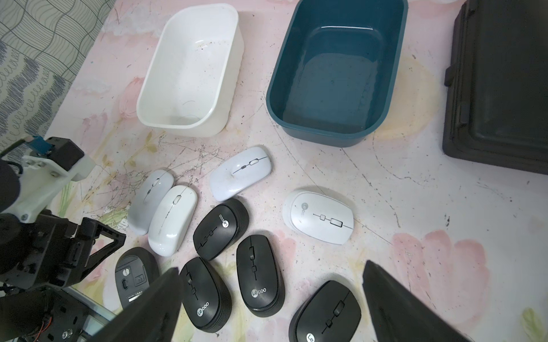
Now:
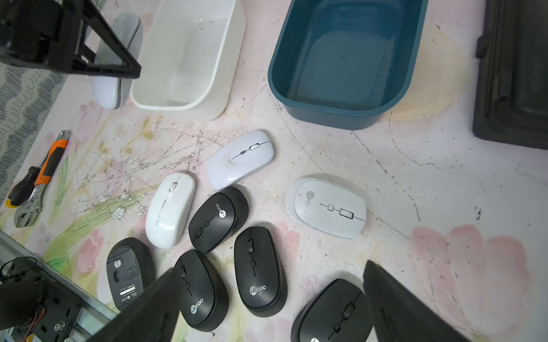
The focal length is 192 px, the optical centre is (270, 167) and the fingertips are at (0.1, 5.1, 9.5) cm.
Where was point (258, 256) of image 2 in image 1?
[258, 261]
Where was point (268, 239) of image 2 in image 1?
[267, 246]
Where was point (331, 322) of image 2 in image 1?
[323, 319]
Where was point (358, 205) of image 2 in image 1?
[347, 214]
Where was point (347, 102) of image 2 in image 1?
[336, 121]
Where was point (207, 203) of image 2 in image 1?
[211, 214]
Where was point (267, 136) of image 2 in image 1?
[264, 152]
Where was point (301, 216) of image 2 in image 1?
[296, 225]
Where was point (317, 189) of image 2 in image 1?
[311, 201]
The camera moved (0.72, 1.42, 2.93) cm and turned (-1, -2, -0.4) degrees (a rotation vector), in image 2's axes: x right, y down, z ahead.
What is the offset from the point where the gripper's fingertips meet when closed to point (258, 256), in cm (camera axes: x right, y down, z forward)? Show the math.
Same point in image 1: (258, 261)
Lens distortion: small
With the camera's turn undone = (258, 261) rotated by (1, 2, 0.4) degrees = (264, 257)
Parallax in x = 264 - 258 = 6 px, too small to triangulate
Depth by eye ≈ 23.9 cm
Right of the camera ≈ -1.5 cm
Down from the camera ≈ 10.3 cm
Offset = (right, down, depth) - fingertips = (-1.5, 10.3, 23.9) - (0.1, 5.1, 9.5) = (-1.6, 5.2, 14.4) cm
If I closed now, would that point be between the fingertips? no
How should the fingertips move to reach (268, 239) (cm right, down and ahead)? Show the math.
Same point in image 1: (267, 246)
Lens distortion: small
With the camera's turn undone = (267, 246) rotated by (1, 2, 0.4) degrees = (273, 242)
Parallax in x = 273 - 268 = 5 px, too small to triangulate
Depth by eye ≈ 24.8 cm
Right of the camera ≈ -0.4 cm
Down from the camera ≈ 8.7 cm
Offset = (right, down, depth) - fingertips = (-0.4, 8.7, 24.8) - (0.1, 5.1, 9.5) = (-0.5, 3.6, 15.3) cm
If I closed now, would that point be between the fingertips? no
